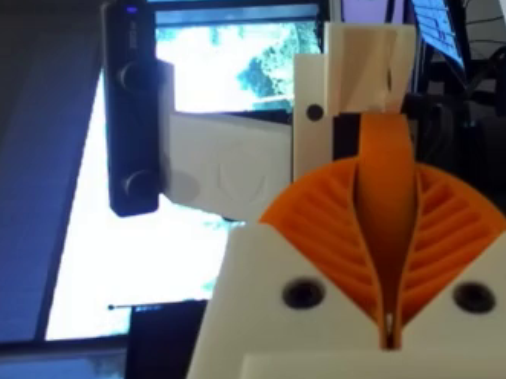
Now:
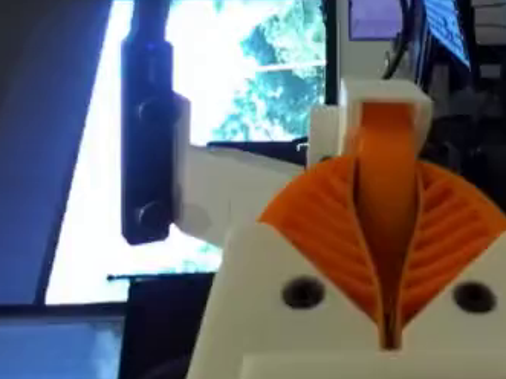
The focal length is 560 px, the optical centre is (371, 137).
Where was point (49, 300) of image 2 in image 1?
[50, 335]
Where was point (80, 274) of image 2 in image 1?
[80, 304]
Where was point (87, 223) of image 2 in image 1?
[88, 254]
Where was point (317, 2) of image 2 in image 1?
[311, 25]
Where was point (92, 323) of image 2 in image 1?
[93, 357]
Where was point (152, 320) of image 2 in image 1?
[153, 349]
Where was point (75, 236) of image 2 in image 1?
[76, 267]
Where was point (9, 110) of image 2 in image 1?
[8, 144]
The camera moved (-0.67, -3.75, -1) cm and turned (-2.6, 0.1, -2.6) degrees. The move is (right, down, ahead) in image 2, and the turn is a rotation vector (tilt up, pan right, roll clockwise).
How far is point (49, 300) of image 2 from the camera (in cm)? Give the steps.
Same point in image 1: (50, 335)
Lens distortion: small
Corrected for the turn = (50, 335) rotated by (2.6, -0.1, 2.6) degrees = (45, 293)
Shift in y = 293 - 300 = -7 px, too small to triangulate
Depth by eye ≈ 224.5 cm
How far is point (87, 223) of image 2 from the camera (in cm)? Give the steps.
Same point in image 1: (88, 254)
Lens distortion: small
Corrected for the turn = (88, 254) rotated by (2.6, -0.1, 2.6) degrees = (85, 215)
Shift in y = 215 - 223 = -8 px, too small to triangulate
Depth by eye ≈ 238.8 cm
